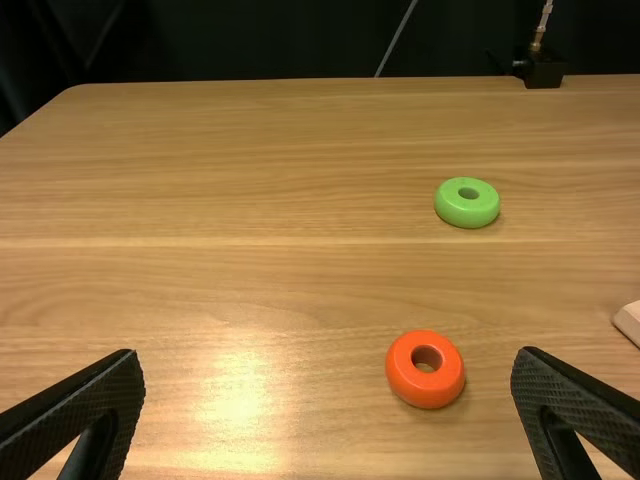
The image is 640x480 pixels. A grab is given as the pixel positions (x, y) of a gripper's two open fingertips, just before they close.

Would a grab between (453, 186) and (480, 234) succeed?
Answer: Yes

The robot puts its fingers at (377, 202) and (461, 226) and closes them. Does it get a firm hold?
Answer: No

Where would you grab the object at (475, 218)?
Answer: [[422, 199], [510, 218]]

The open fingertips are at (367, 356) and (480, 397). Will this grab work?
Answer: Yes

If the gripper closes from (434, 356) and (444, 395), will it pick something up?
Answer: No

